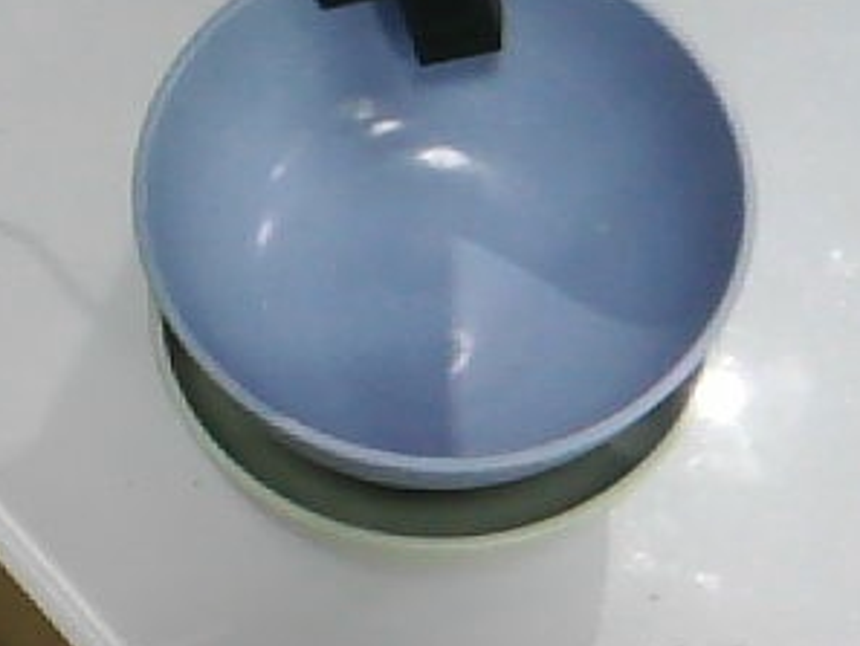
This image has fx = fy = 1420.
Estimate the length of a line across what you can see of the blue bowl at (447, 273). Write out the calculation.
Actual size ~ 13.5 cm
Edge pixels: (143, 257), (746, 182)
Apparent size = sqrt((746 - 143)**2 + (257 - 182)**2) = 608 px
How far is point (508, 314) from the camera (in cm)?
37.1
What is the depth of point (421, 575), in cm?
37.2
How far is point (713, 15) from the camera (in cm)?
44.8
